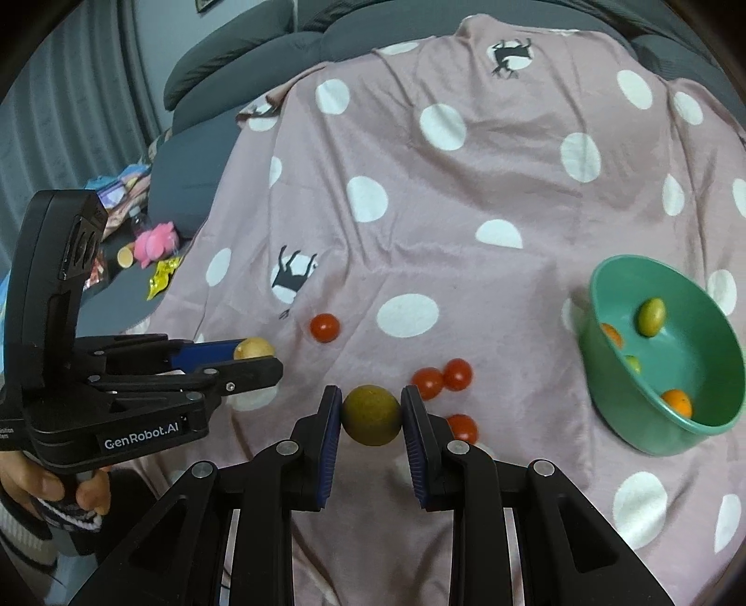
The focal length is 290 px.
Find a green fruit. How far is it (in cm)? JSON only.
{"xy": [371, 413], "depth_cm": 10.6}
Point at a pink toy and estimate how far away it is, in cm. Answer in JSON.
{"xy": [159, 243], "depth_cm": 56.7}
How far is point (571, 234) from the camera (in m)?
0.324
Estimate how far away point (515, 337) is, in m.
0.252
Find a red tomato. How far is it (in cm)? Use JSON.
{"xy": [428, 379], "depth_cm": 22.1}
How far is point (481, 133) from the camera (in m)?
0.303
